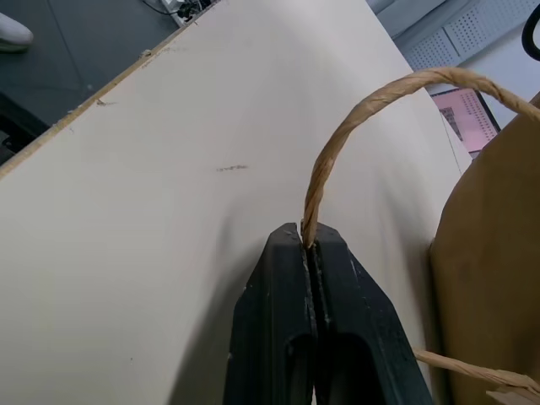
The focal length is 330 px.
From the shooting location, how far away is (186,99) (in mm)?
117

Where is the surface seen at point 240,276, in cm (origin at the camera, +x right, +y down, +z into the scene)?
(-0.8, 2.3, 10.2)

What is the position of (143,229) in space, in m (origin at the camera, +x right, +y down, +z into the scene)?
(-0.031, 0.007, 0.085)

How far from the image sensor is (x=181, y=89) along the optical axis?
11.8 centimetres

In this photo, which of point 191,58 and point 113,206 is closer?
point 113,206

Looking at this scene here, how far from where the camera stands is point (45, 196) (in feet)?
0.24

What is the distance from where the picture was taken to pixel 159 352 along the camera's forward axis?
75 mm

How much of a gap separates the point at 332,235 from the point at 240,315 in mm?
30

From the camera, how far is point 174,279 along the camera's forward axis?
0.278 ft

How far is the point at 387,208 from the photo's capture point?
213 millimetres

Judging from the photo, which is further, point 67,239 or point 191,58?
point 191,58

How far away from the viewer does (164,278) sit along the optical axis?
0.273 feet

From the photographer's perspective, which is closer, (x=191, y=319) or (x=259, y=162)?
(x=191, y=319)

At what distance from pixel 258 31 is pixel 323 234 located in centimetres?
14.9

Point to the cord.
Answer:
[354, 118]

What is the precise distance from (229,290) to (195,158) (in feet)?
0.14

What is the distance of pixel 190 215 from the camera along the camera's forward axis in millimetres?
97
